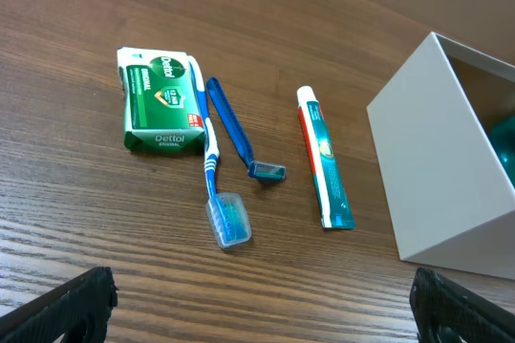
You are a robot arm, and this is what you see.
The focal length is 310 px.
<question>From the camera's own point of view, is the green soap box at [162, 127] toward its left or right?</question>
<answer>left</answer>
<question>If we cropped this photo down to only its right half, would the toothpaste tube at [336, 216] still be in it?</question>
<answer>yes</answer>
